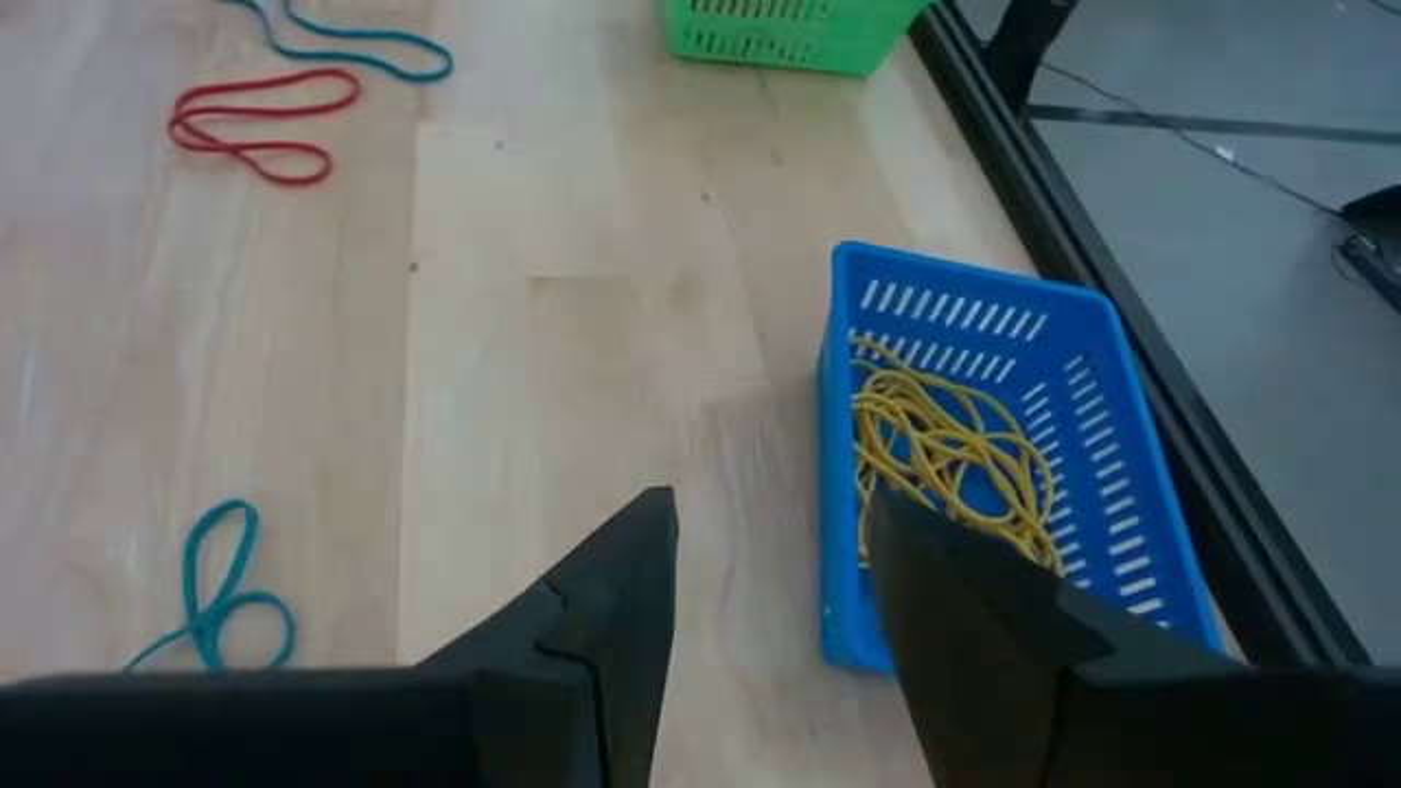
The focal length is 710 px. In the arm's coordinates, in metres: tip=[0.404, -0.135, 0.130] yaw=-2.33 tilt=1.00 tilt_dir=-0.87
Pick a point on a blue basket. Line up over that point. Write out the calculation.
Blue basket: pixel (1019, 335)
Spot straight below the gripper: (657, 713)
Offset right in the image ≈ 0.137 m
Offset up in the image ≈ 0.141 m
Image right, in the arm's axes = (cos(yaw), sin(yaw)) = (cos(-2.33), sin(-2.33)) = (-0.688, -0.725)
Image up, in the arm's axes = (-sin(yaw), cos(yaw)) = (0.725, -0.688)
Move = offset right · image right + offset up · image up = 0.137 · (-0.688, -0.725) + 0.141 · (0.725, -0.688) = (0.008, -0.196) m
Target = tip + move = (0.404, -0.135) + (0.008, -0.196) = (0.412, -0.331) m
Distance to move = √(0.008² + (-0.196)²) = 0.196 m
Lined up already (within 0.02 m)? 0.196 ≥ 0.02, so no
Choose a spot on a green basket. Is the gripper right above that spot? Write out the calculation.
Green basket: pixel (795, 33)
Spot straight below the gripper: (657, 713)
Offset right in the image ≈ 0.056 m
Offset up in the image ≈ 0.346 m
Image right, in the arm's axes = (cos(yaw), sin(yaw)) = (cos(-2.33), sin(-2.33)) = (-0.688, -0.725)
Image up, in the arm's axes = (-sin(yaw), cos(yaw)) = (0.725, -0.688)
Move = offset right · image right + offset up · image up = 0.056 · (-0.688, -0.725) + 0.346 · (0.725, -0.688) = (0.212, -0.279) m
Target = tip + move = (0.404, -0.135) + (0.212, -0.279) = (0.616, -0.414) m
Distance to move = √(0.212² + (-0.279)²) = 0.350 m
Lined up (within 0.02 m)? 0.350 ≥ 0.02, so no
